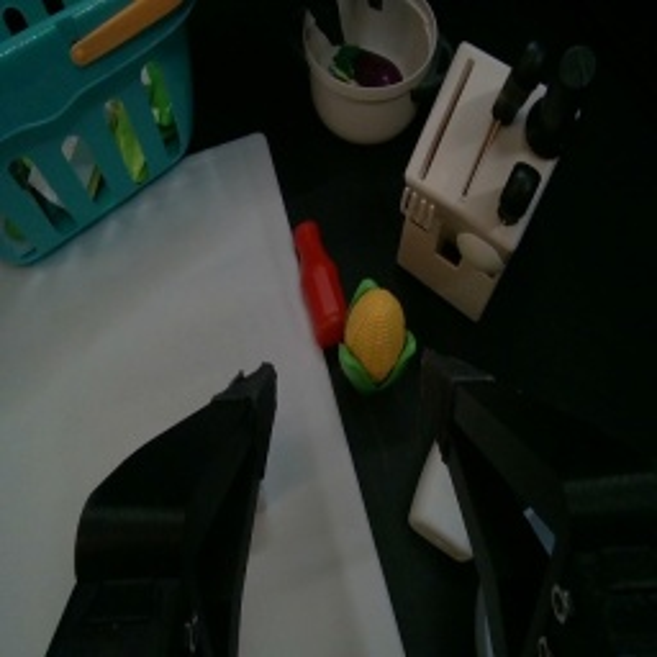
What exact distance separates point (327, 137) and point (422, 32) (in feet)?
0.36

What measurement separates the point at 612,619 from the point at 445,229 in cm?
21.3

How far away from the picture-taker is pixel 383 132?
1.149 feet

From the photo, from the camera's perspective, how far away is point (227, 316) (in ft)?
1.00

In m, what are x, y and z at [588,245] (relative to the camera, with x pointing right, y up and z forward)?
(0.213, 0.052, 0.326)

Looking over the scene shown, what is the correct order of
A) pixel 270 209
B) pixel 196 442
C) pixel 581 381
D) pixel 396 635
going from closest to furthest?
pixel 196 442, pixel 396 635, pixel 581 381, pixel 270 209

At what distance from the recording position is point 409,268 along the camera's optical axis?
313 millimetres

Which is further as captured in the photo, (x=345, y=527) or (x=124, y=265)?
(x=124, y=265)

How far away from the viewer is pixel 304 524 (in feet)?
0.83

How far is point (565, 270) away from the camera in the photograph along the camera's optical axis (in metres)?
0.32

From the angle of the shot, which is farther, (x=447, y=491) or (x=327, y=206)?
(x=327, y=206)

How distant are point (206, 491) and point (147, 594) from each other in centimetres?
1.7

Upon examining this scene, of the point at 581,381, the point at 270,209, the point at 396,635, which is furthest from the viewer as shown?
the point at 270,209

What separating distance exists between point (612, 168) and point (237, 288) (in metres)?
0.34

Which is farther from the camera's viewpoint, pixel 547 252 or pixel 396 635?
pixel 547 252

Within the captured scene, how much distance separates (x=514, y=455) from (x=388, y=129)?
30.3 centimetres

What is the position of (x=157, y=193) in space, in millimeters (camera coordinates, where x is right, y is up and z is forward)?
(-147, 88, 347)

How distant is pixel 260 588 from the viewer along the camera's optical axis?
0.24 meters

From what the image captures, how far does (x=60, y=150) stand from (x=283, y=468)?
0.711ft

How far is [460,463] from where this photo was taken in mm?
119

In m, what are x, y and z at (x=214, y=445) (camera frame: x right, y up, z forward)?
(-0.025, -0.019, 0.090)

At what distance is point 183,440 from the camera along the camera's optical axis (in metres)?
0.09

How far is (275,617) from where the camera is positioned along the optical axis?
236 mm
